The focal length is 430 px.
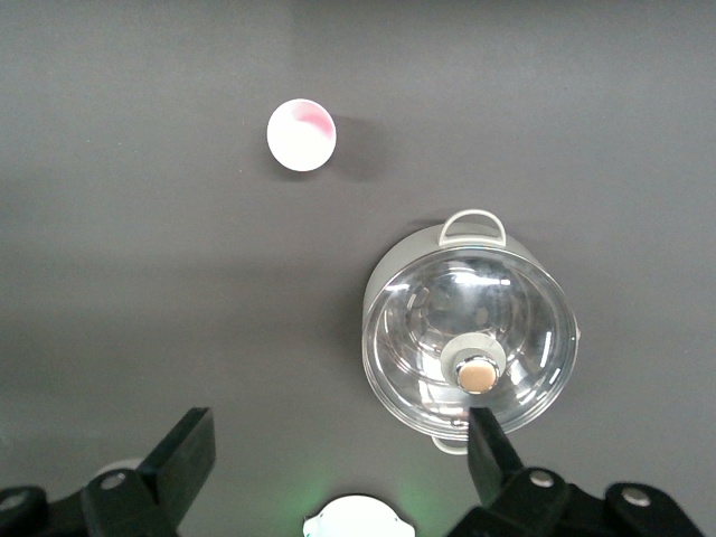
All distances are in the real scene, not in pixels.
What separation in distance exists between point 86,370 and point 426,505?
59.1 centimetres

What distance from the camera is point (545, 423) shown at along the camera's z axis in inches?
25.88

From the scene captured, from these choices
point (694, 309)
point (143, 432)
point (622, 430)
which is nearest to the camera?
point (694, 309)

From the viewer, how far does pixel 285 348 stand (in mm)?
647

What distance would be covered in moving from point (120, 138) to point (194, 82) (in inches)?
5.04

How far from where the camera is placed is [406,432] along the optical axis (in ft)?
2.221

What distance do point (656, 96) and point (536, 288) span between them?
0.286 m

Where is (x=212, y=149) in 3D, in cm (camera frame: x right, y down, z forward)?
(-19.7, -16.0, 57.0)

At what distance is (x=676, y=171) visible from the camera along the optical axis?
1.783ft

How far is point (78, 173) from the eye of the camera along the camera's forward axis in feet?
1.935

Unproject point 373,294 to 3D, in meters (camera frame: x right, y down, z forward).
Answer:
(0.015, 0.030, 0.521)

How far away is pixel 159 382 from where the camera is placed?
676mm

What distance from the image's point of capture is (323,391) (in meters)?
0.664

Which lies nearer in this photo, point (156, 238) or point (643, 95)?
point (643, 95)

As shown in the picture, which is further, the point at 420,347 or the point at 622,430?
the point at 622,430

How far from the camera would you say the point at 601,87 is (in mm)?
521

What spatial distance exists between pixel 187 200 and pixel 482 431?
55.6cm

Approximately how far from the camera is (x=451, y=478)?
69.7cm

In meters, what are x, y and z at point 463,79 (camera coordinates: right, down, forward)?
(0.126, -0.233, 0.528)

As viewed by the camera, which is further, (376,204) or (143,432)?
(143,432)

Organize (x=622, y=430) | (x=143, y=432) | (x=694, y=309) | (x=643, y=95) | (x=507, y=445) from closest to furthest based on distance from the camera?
(x=507, y=445), (x=643, y=95), (x=694, y=309), (x=622, y=430), (x=143, y=432)

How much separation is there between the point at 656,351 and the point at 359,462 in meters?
0.474

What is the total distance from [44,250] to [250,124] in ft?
1.185
